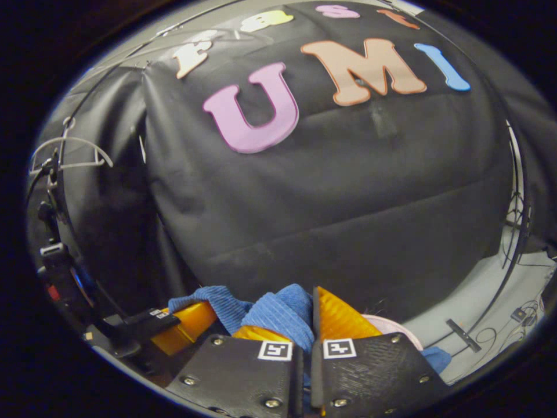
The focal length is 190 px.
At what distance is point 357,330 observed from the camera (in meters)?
0.068

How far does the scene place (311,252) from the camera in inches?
20.92

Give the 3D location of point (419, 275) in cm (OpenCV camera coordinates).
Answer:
(50.1, 27.7, 48.9)

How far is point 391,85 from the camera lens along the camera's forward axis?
0.356 metres

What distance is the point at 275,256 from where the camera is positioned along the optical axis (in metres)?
0.559

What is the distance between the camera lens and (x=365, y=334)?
0.064 meters

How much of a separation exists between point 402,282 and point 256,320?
2.154ft

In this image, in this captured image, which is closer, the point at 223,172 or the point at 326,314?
the point at 326,314

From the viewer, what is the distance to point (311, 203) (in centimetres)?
50.2

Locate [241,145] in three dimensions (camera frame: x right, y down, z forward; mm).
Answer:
(-115, -213, 518)

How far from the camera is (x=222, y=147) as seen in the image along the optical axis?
0.540 meters

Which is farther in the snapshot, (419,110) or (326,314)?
(419,110)

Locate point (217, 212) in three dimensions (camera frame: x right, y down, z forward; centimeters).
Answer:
(-20.0, 1.3, 58.7)

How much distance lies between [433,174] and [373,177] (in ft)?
0.674

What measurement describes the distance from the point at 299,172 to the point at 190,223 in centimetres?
42.6

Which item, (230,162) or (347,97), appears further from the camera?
(230,162)

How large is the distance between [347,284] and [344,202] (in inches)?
12.23

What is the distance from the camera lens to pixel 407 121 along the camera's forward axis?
1.259ft

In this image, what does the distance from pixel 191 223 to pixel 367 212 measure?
1.900 feet

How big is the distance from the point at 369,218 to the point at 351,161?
7.45 inches

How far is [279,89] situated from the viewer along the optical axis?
0.435 m
